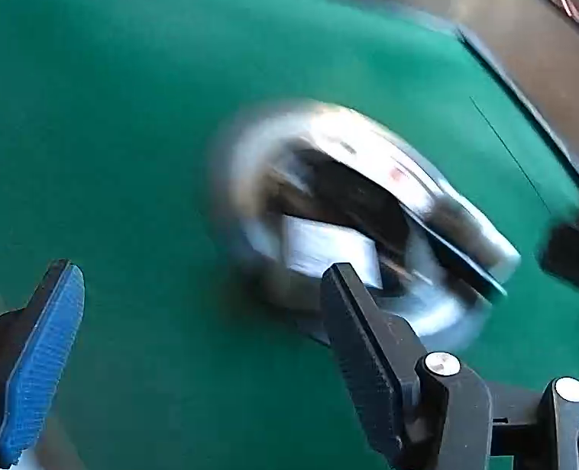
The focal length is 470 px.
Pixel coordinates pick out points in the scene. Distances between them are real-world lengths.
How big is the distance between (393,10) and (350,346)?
71.5 cm

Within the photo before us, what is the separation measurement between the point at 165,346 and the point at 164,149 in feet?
0.46

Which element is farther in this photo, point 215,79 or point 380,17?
point 380,17

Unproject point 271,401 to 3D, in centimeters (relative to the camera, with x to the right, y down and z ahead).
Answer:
(-0.6, 8.4, 22.6)

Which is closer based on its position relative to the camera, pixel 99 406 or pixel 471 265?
pixel 99 406

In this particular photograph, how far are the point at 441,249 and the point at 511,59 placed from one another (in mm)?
1450

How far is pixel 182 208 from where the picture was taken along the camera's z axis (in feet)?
0.91

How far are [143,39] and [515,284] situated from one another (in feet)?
1.26

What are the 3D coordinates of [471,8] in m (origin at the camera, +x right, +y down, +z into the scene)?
(0.732, -0.813, 1.552)

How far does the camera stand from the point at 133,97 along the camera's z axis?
0.32 metres

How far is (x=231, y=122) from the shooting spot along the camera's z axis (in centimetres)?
34.5

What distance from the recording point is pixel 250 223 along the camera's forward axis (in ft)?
0.96

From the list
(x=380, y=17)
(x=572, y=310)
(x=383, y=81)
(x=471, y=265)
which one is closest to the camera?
(x=471, y=265)

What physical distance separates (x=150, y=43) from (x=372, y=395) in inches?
14.70

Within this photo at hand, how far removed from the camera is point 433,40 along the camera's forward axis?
0.67 metres

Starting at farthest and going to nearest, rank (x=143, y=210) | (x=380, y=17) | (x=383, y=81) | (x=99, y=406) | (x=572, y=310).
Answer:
(x=380, y=17), (x=383, y=81), (x=572, y=310), (x=143, y=210), (x=99, y=406)

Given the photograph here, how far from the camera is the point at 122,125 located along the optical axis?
0.30 m

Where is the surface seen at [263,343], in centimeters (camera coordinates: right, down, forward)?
(-1.2, 5.8, 24.5)

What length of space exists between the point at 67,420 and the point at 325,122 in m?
0.31

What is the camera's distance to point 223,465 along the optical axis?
19.7 cm

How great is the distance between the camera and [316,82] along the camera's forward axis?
43.6 centimetres

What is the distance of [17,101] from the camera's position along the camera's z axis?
271 millimetres

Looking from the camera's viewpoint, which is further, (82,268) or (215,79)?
(215,79)
